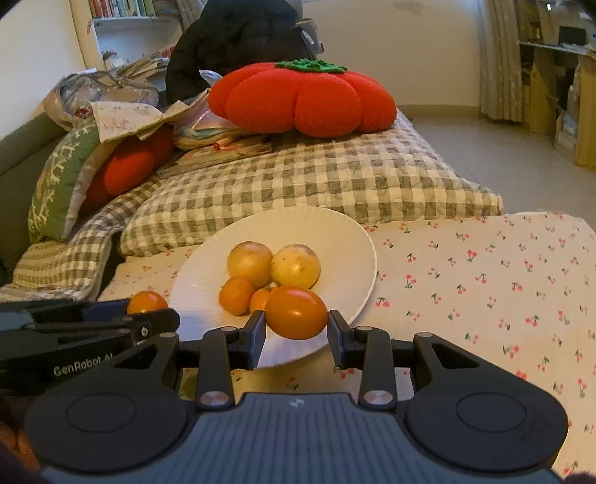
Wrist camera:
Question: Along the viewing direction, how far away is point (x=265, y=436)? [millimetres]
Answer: 45

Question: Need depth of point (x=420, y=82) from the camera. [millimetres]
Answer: 1736

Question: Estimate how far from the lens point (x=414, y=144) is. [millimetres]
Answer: 388

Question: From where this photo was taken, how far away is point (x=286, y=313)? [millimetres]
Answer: 138

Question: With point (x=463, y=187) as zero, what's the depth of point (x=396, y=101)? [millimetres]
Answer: 1579

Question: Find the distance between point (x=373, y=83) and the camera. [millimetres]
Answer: 432

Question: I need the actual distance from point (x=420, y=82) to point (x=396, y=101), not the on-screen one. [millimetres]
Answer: 270

